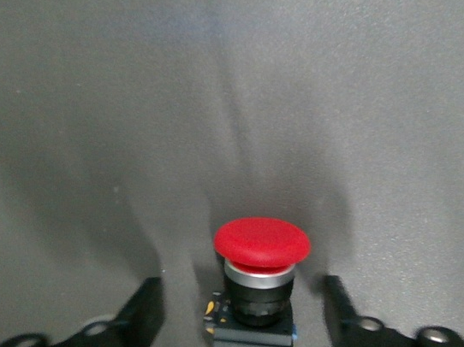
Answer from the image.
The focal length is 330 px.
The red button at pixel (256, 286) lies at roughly 0.127 m from the camera.
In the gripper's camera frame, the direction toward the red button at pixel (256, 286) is up.
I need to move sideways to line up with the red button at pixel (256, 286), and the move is 0.007 m to the right.
